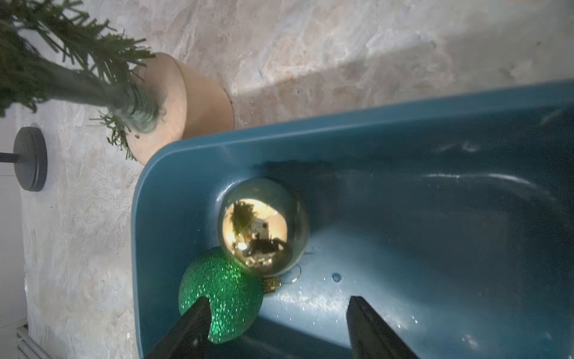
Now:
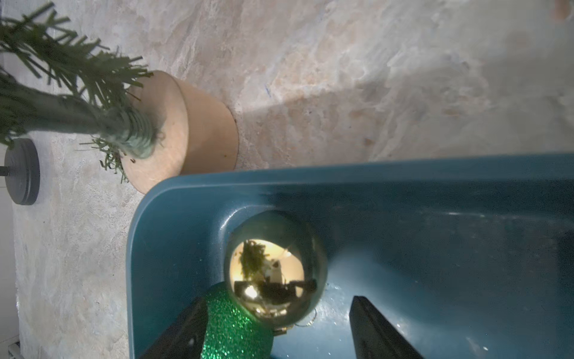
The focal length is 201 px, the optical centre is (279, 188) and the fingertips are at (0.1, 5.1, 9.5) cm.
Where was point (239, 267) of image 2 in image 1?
[230, 225]
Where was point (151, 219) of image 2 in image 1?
[153, 186]
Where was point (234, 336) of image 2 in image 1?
[227, 286]
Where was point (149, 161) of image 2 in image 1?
[152, 135]
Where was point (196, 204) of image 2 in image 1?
[194, 174]
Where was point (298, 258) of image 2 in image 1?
[283, 217]
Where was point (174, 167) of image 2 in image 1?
[174, 139]
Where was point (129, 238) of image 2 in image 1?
[133, 205]
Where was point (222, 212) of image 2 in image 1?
[218, 186]
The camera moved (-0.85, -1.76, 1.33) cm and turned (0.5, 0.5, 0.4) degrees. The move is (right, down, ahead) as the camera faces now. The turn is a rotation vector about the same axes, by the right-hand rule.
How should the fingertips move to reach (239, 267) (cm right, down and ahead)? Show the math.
In image 1: (230, 225)
Lens distortion: small
Without the rotation = (230, 225) rotated by (-0.5, -0.5, -0.4) degrees = (228, 227)
Disparity in y = 227 − 267 = -40 px
Pixels from centre = 227 − 188 = 39 px
Depth = (focal length × move down − pixels from centre × move ahead) ÷ disparity = (201 × (-1.76) − 39 × 1.33) ÷ (-40) = (-353.76 − 51.87) ÷ (-40) = -405.63 ÷ (-40) = 10.1 cm
Right of the camera ≈ -2.0 cm
Down from the camera ≈ 3.7 cm
Offset = (right, down, depth) − fingertips = (-2.0, 3.7, 10.1) − (0.1, 5.1, 9.5) = (-2.1, -1.4, 0.6) cm
Between the fingers? maybe
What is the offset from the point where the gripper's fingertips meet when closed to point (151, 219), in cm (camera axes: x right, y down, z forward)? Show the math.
In image 1: (153, 186)
Lens distortion: small
Without the rotation = (153, 186) rotated by (-0.5, -0.5, -0.4) degrees = (151, 189)
Disparity in y = 189 − 219 = -30 px
Pixels from centre = 189 − 188 = 1 px
Depth = (focal length × move down − pixels from centre × move ahead) ÷ disparity = (201 × (-1.76) − 1 × 1.33) ÷ (-30) = (-353.76 − 1.33) ÷ (-30) = -355.09 ÷ (-30) = 11.8 cm
Right of the camera = (x − centre x) × depth ÷ focal length = (151 − 279) × 11.8 ÷ 201 = -7.5 cm
Down from the camera = (y − centre y) × depth ÷ focal length = (219 − 188) × 11.8 ÷ 201 = 1.8 cm
Offset = (right, down, depth) − fingertips = (-7.5, 1.8, 11.8) − (0.1, 5.1, 9.5) = (-7.6, -3.3, 2.3) cm
Between the fingers? no
